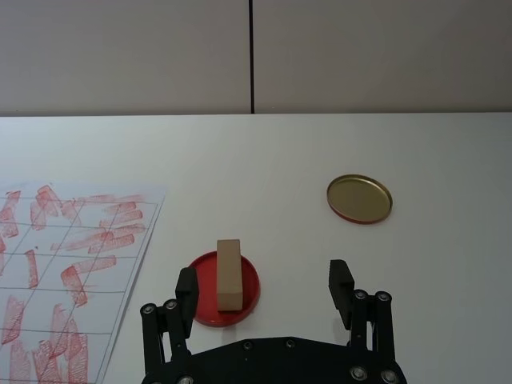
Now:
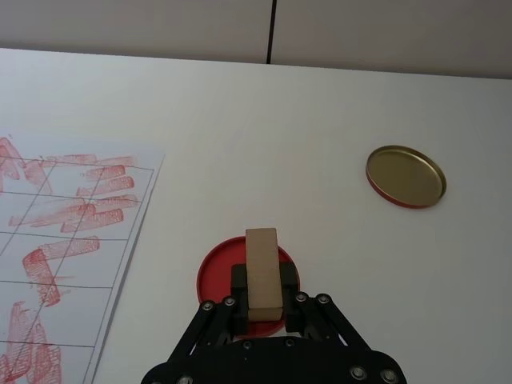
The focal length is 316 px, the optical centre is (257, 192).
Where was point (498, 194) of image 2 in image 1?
[440, 209]
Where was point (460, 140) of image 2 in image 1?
[410, 166]
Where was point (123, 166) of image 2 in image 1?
[134, 202]
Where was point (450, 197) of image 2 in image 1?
[396, 213]
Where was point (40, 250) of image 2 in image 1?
[73, 266]
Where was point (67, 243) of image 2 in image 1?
[92, 261]
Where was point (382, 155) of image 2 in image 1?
[340, 183]
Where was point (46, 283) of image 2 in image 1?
[77, 290]
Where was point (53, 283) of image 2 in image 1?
[82, 290]
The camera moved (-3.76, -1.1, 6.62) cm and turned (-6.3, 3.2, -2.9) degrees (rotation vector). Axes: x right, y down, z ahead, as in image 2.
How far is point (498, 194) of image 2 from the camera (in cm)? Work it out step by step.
In image 1: (440, 209)
Lens distortion: small
Without the rotation = (440, 209) rotated by (6.3, -3.2, 2.9) degrees = (417, 183)
Parallax in x = 417 − 498 = -81 px
Pixels from centre = 417 − 257 = 160 px
Depth = (focal length × move right − pixels from centre × move ahead) / parallax = (316 × (-3.76) − 160 × 6.62) / (-81) = (-1188.16 − 1059.2) / (-81) = -2247.36 / (-81) = 27.7 cm
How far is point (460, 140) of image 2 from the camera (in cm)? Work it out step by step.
In image 1: (410, 166)
Lens distortion: small
Without the rotation = (410, 166) rotated by (6.3, -3.2, 2.9) degrees = (393, 139)
Parallax in x = 393 − 460 = -67 px
Pixels from centre = 393 − 257 = 136 px
Depth = (focal length × move right − pixels from centre × move ahead) / parallax = (316 × (-3.76) − 136 × 6.62) / (-67) = (-1188.16 − 900.32) / (-67) = -2088.48 / (-67) = 31.2 cm
